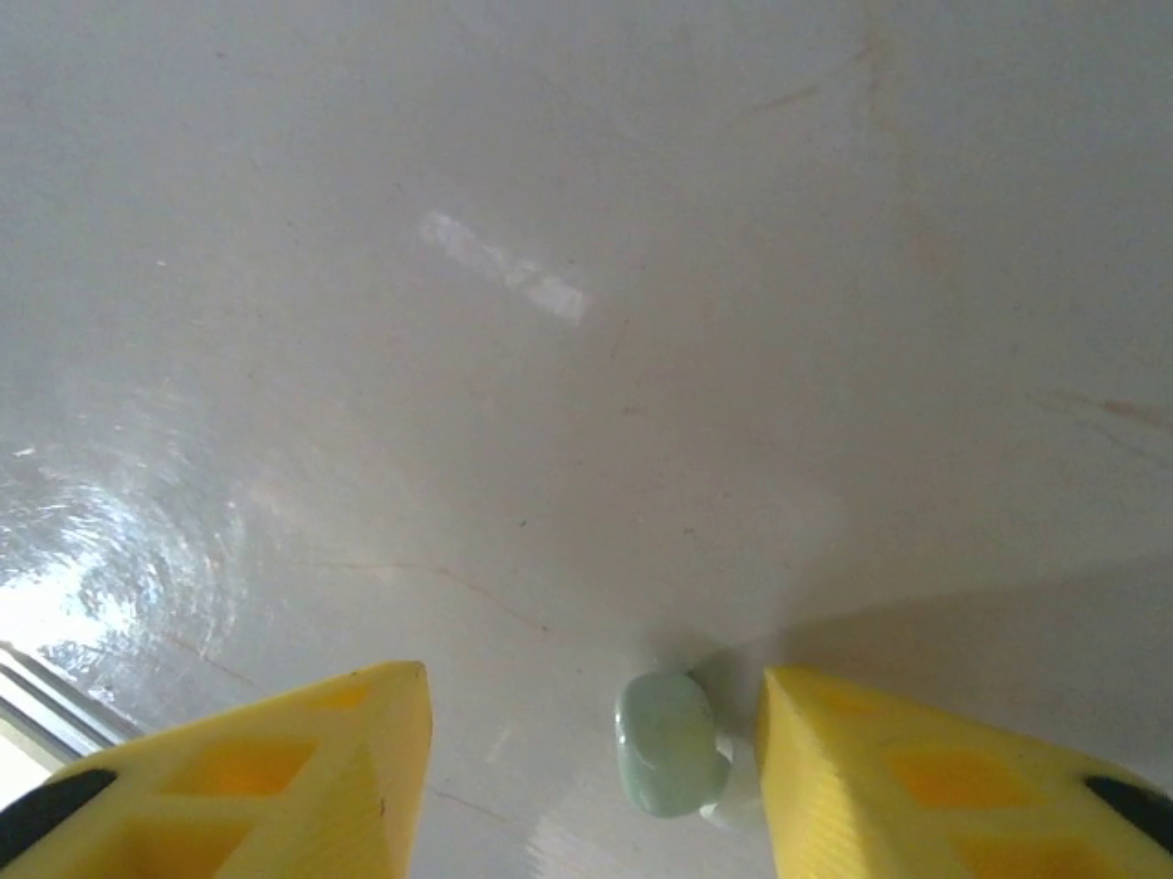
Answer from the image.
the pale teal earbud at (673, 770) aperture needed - 0.014 m.
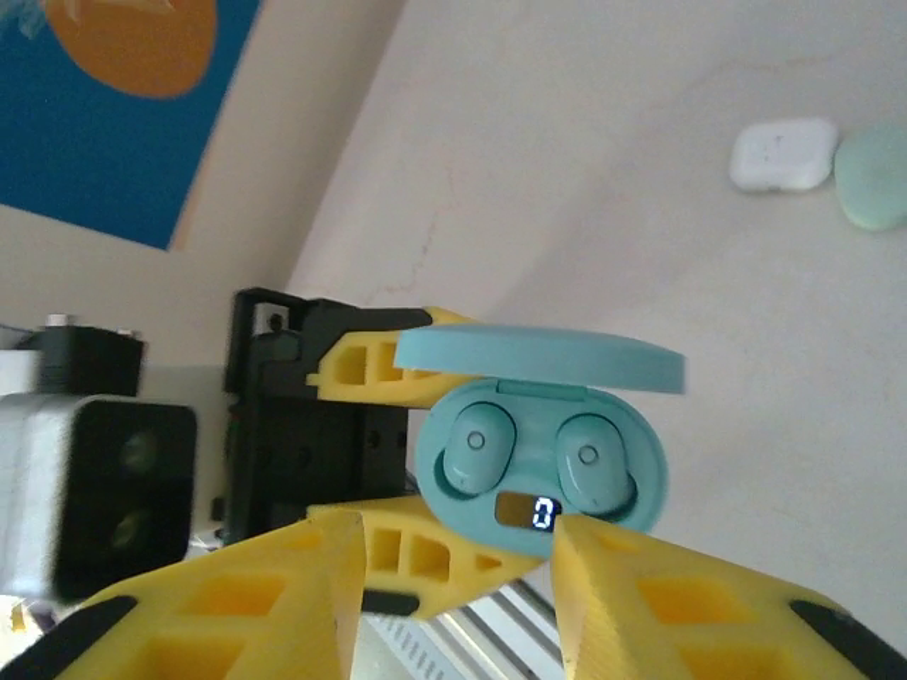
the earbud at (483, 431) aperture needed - 0.015 m.
